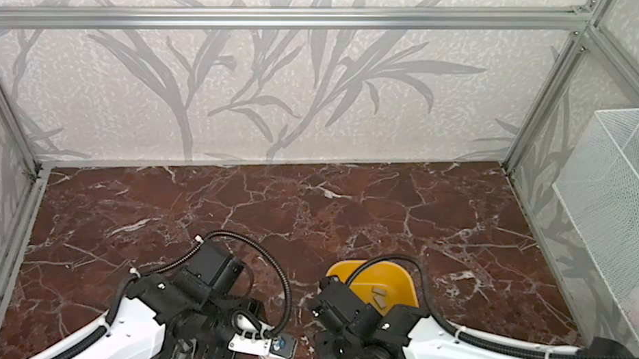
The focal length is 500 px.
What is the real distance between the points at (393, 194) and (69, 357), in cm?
88.7
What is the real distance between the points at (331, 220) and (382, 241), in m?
0.121
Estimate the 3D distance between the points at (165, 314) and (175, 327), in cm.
2.7
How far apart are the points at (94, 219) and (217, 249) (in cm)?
56.9
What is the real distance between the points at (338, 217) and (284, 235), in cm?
13.6
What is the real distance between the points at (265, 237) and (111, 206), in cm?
36.3
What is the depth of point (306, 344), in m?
0.943
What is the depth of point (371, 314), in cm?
69.0
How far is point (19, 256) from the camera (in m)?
1.090
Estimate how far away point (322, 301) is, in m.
0.696
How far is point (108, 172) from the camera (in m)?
1.232
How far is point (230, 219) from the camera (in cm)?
113.5
